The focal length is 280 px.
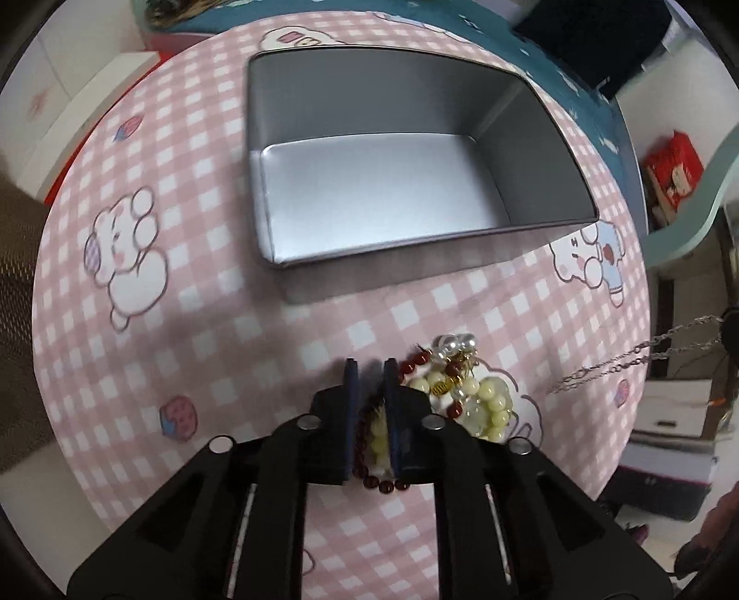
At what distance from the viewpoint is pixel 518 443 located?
63mm

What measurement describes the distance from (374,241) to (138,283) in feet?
0.42

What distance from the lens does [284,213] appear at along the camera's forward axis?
0.13 metres

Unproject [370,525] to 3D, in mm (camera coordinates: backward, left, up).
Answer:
(-117, 0, -124)

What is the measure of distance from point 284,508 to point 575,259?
228 millimetres

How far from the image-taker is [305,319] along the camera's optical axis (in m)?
0.13

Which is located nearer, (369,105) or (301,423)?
(301,423)

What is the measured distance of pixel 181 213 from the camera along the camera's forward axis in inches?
4.85

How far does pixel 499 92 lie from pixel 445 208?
8.2cm

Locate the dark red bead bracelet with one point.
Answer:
(381, 484)

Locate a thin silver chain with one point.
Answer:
[653, 341]

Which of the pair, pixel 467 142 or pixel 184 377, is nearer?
pixel 184 377

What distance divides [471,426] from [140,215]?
0.21 m

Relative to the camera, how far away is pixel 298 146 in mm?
140

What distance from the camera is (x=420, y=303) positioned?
142mm

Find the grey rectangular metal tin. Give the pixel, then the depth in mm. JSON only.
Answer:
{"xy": [531, 152], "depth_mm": 125}

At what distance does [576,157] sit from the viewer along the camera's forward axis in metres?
0.20

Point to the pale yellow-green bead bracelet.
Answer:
[490,402]

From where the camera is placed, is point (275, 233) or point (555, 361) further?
point (555, 361)

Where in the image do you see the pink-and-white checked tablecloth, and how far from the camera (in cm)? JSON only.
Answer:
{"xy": [185, 351], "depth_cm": 11.4}

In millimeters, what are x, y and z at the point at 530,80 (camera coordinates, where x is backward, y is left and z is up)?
(-212, -182, 246)

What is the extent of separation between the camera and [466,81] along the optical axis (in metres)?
0.11
